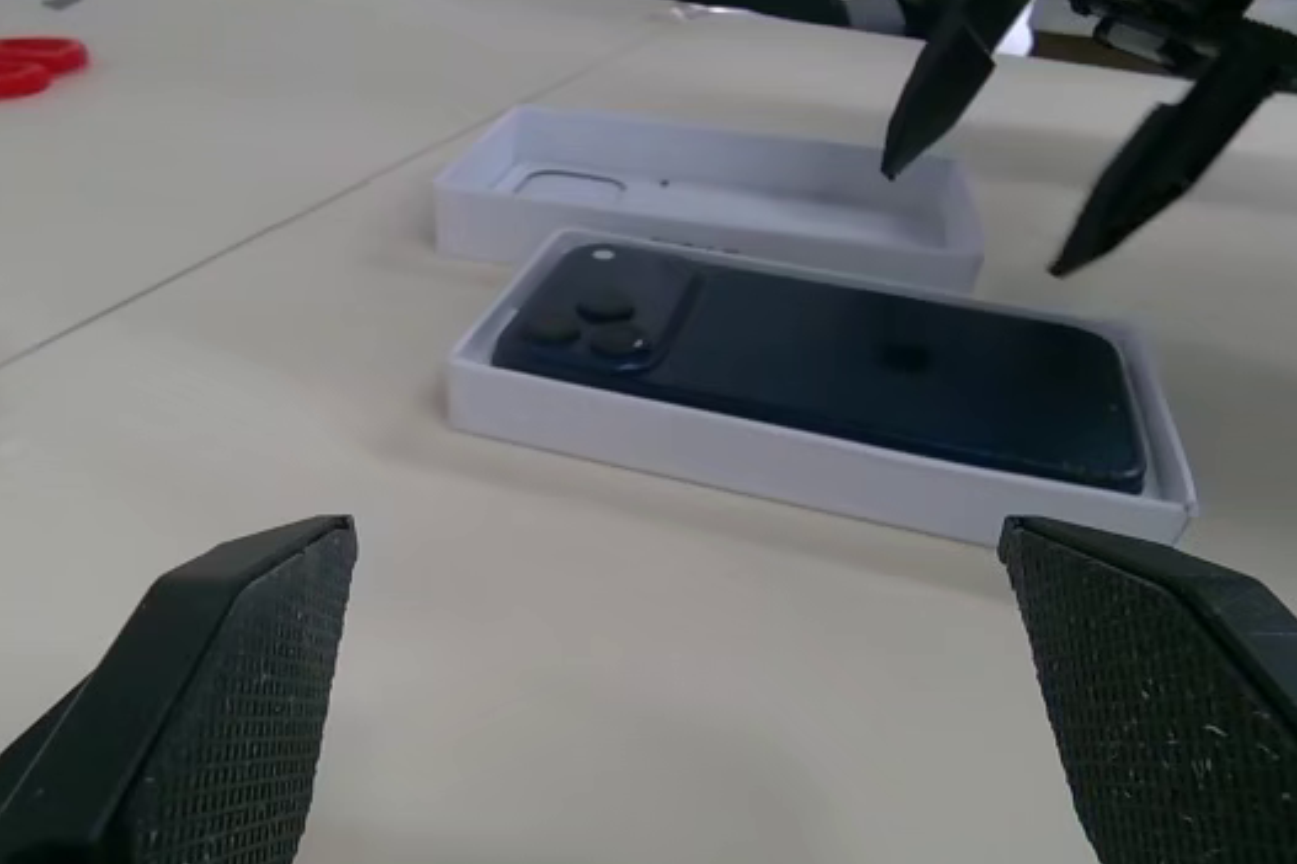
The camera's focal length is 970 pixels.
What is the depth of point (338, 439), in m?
0.255
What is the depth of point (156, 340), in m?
0.291
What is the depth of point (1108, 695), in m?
0.083
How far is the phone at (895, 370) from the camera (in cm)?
25.8
